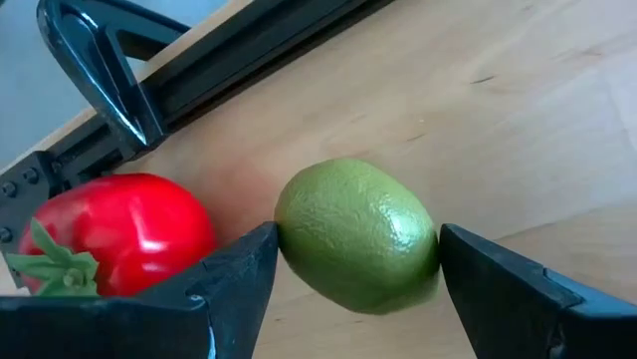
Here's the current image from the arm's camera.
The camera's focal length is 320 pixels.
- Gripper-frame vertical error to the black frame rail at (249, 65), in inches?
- Up by 2.2 inches
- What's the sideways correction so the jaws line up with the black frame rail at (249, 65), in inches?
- Left by 1.6 inches
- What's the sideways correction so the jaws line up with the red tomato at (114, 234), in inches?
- Left by 3.2 inches
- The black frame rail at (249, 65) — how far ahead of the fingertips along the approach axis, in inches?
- 1.7 inches
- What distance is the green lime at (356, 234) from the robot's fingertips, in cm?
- 1.2 centimeters
